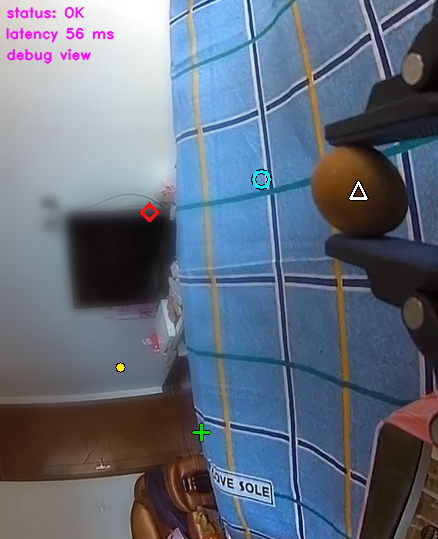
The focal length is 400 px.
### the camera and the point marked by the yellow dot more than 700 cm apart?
No

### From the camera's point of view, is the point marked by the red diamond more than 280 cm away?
No

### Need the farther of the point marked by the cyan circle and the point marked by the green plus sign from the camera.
The point marked by the green plus sign

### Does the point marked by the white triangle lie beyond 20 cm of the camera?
No

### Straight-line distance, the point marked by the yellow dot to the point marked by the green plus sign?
341.4 cm

